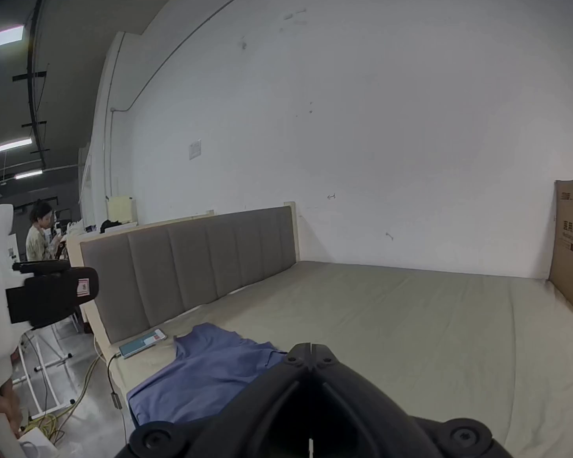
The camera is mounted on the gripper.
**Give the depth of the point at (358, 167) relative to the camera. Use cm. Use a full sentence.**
The distance from the camera to the point at (358, 167) is 114.4 cm.

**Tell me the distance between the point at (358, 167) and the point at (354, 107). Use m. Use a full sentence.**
The point at (354, 107) lies at a distance from the point at (358, 167) of about 0.350 m.

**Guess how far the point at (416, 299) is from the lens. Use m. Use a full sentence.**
The estimated depth of the point at (416, 299) from the camera is 0.681 m.

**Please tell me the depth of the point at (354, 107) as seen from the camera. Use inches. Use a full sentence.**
The distance between the lens and the point at (354, 107) is 43.3 in.

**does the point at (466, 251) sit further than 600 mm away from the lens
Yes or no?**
Yes

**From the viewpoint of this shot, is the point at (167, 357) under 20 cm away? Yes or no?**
No

